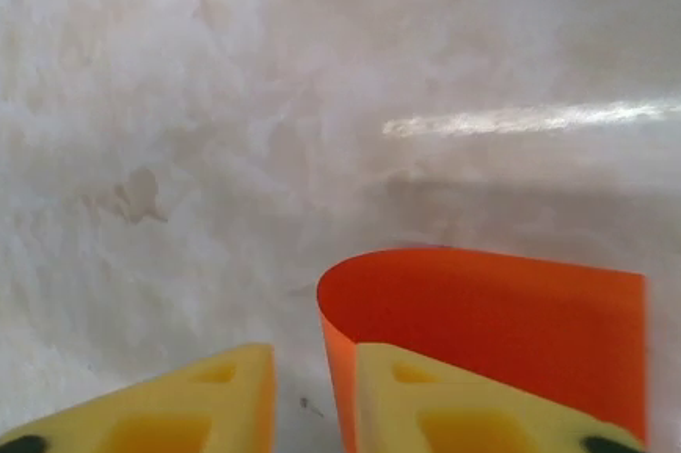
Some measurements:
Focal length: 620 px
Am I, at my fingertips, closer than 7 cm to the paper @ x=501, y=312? no
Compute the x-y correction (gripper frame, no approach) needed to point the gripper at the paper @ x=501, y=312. right: 5.2 cm, down: 4.6 cm
